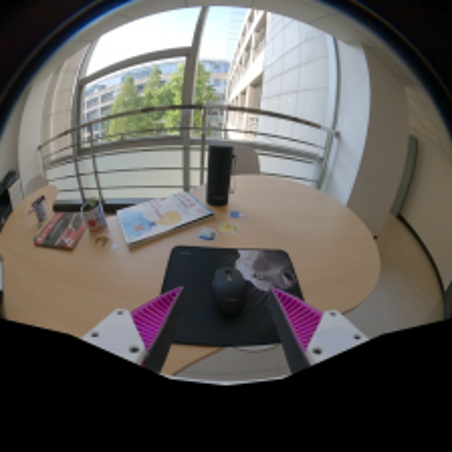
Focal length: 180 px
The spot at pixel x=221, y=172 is 125 mm above the table.
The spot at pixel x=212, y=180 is 90 mm above the table.
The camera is 309 mm above the table.
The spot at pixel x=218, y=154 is 182 mm above the table.
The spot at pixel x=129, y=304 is 0 mm above the table.
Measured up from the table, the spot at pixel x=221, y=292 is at 40 mm.
